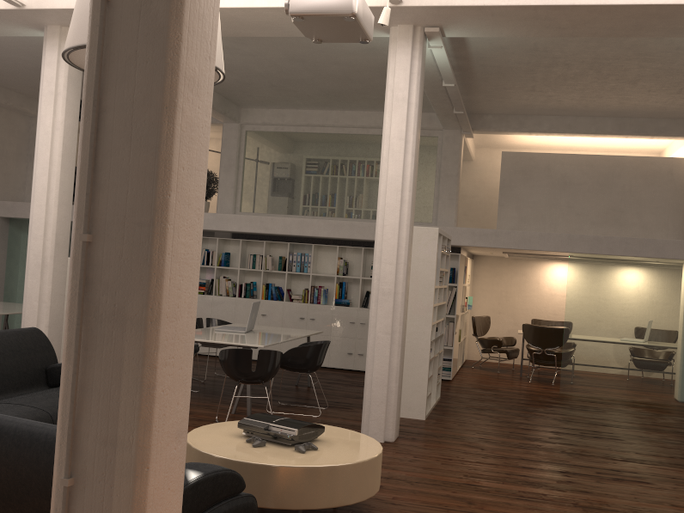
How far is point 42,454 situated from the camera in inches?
145

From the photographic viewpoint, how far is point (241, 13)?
9.17 metres

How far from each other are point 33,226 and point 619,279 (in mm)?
10071

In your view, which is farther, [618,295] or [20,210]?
[20,210]

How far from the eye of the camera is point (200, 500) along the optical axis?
4241 millimetres

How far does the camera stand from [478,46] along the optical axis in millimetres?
10883

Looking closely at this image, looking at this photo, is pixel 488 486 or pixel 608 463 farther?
pixel 608 463

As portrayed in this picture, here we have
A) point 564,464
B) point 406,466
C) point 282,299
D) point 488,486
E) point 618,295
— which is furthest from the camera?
point 282,299

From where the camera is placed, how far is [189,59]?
305cm

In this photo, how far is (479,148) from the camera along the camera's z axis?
19.2 meters

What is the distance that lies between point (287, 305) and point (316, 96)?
13.8ft

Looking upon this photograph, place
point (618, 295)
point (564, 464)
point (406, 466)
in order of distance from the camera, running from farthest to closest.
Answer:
point (618, 295)
point (564, 464)
point (406, 466)

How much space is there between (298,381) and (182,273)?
10.0 m

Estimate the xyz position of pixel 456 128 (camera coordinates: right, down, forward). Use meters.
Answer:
(2.29, -2.56, 15.22)

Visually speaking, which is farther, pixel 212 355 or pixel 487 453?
pixel 212 355

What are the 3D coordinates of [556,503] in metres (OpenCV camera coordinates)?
(1.99, 2.29, 7.04)

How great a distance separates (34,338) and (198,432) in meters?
2.97

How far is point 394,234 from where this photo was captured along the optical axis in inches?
358

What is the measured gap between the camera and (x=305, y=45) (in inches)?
452

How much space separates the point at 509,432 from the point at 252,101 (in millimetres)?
8823

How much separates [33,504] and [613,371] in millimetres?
12260

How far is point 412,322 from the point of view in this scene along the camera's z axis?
10725 millimetres

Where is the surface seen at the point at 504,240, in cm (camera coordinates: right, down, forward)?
(304, -30, 1420)
